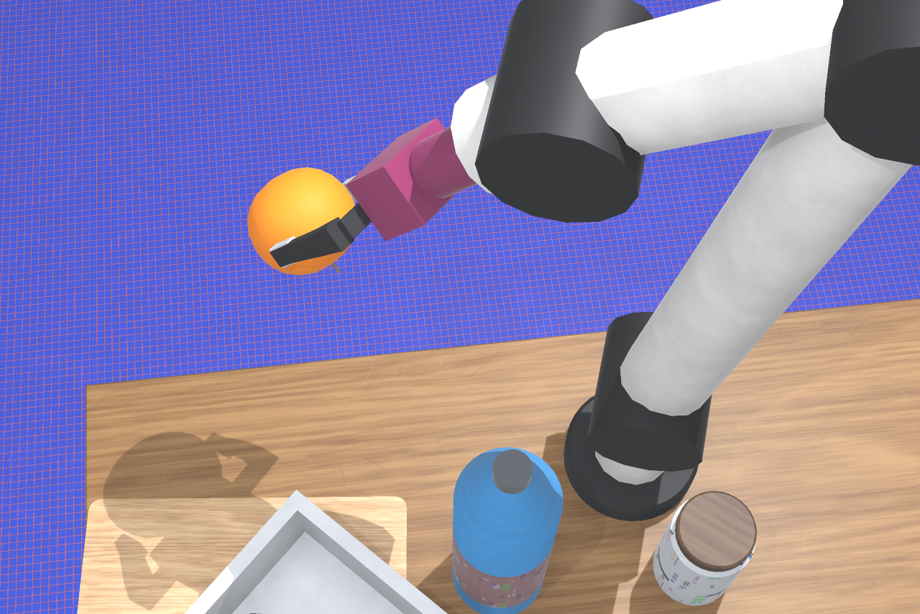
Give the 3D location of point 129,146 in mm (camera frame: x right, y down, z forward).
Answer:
(-555, -270, 2251)

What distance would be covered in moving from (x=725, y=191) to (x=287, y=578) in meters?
1.212

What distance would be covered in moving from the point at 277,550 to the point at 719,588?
408 mm

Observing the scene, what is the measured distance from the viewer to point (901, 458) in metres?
1.336

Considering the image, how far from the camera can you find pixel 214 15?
2.367 meters

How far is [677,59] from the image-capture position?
73.2 cm

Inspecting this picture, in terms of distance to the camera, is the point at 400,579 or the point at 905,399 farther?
the point at 905,399

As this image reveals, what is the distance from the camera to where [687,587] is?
1.216m

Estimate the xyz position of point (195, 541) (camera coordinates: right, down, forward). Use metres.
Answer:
(-0.255, 0.225, 1.292)

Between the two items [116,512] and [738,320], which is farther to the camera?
[116,512]

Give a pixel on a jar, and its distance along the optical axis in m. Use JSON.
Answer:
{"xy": [704, 548], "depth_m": 1.156}

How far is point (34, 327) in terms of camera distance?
210.8cm

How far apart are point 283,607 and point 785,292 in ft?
1.998

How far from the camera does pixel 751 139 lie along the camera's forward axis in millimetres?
2268

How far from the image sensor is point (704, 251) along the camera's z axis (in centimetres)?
91.7

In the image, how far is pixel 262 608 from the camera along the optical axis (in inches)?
49.69

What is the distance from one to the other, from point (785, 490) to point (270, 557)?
50.4 cm

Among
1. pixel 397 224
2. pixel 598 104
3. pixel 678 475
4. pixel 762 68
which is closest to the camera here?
pixel 762 68
